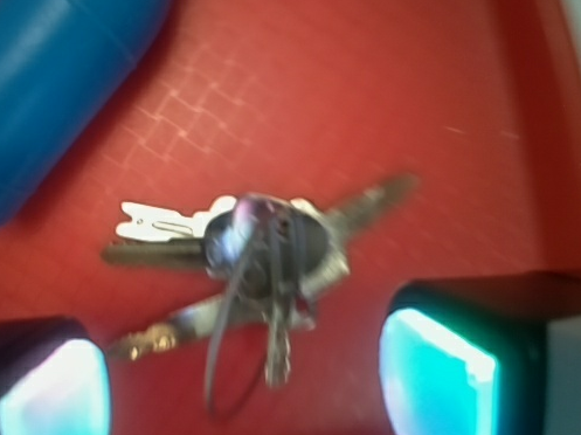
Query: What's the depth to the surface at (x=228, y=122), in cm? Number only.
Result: 11.0
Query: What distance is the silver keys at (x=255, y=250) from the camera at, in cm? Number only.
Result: 9.8
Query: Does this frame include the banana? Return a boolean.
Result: False
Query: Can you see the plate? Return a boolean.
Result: False
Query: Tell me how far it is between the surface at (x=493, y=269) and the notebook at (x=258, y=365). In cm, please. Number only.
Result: Not found
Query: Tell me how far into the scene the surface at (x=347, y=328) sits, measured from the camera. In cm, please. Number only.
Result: 12.2
